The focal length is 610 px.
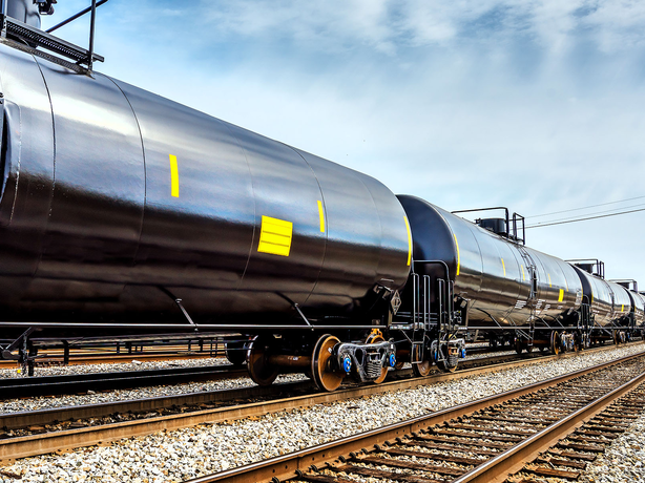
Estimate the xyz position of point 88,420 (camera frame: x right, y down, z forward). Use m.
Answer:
(-2.66, 2.04, 6.72)

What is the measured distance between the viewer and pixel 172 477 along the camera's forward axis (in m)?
4.84

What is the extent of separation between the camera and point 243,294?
7.89m

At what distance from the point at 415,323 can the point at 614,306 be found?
79.5 feet

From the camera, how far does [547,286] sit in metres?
20.4

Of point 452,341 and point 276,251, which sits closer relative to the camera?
point 276,251

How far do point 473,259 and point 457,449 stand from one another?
829 cm

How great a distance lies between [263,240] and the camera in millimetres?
7745

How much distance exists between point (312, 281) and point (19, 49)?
4.99 meters

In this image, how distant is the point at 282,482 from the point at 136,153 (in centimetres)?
351

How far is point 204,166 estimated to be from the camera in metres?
6.99

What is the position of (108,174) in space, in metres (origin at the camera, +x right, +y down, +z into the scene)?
(-2.11, -0.66, 5.81)

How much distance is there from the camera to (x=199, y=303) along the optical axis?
24.3ft

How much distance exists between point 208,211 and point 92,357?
10.1 meters

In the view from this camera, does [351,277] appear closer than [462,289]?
Yes

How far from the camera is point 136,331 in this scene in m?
6.92

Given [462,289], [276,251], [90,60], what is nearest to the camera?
[90,60]

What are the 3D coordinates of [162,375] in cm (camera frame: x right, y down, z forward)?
(-295, 247, 1099)

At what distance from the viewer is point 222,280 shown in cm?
742

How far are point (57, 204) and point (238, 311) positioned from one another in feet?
10.8

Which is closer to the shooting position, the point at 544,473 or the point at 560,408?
the point at 544,473

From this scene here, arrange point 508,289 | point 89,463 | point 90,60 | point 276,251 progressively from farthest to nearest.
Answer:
point 508,289 → point 276,251 → point 90,60 → point 89,463

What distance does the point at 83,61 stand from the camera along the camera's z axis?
21.2 feet
